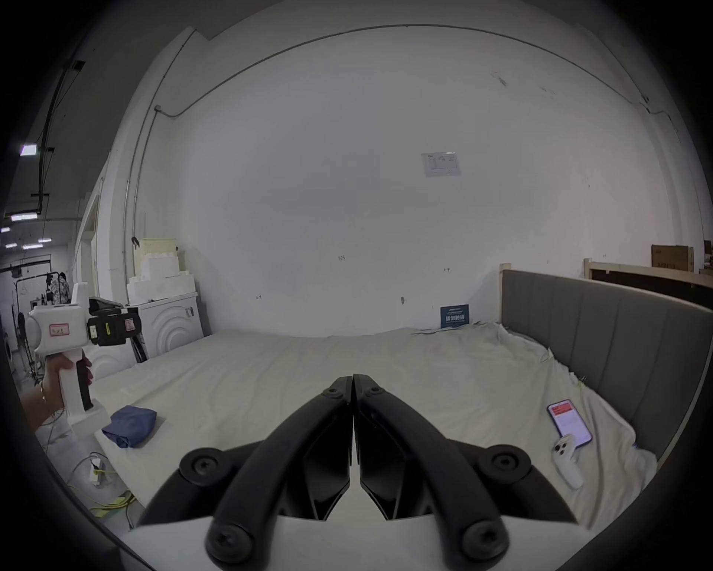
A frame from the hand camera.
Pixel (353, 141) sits 1.134 metres from the camera.
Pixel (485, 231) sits 1.028 metres from the camera.
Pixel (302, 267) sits 1.316 metres from the camera.
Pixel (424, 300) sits 1.178 metres from the camera.
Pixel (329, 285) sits 1.296 metres from the camera.
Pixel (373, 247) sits 1.210 metres from the camera.
